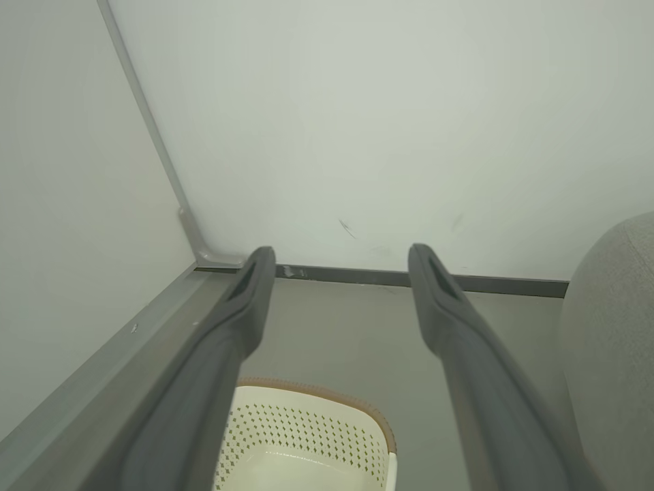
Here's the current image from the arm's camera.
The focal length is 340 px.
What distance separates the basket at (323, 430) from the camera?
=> 52.7 centimetres
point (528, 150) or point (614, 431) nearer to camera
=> point (614, 431)
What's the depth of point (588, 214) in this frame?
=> 67.2 centimetres
